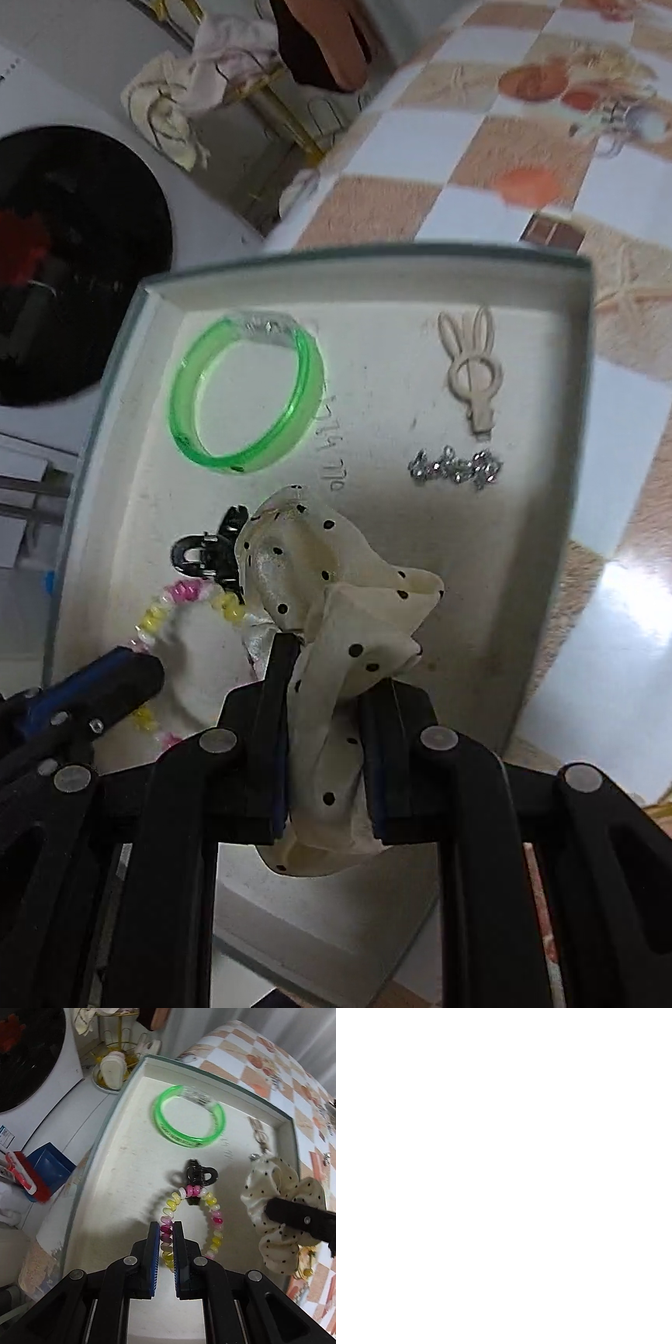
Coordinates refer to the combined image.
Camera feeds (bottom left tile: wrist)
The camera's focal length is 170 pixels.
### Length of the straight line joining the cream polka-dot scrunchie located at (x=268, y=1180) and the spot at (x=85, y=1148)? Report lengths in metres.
around 0.784 metres

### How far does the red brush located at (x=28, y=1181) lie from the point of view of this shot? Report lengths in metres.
around 0.478 metres

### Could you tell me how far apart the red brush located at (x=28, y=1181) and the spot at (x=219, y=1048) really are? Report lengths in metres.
around 0.683 metres

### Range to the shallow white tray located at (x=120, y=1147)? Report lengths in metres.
around 0.164 metres

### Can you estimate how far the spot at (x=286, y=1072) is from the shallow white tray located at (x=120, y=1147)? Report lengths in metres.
around 0.447 metres

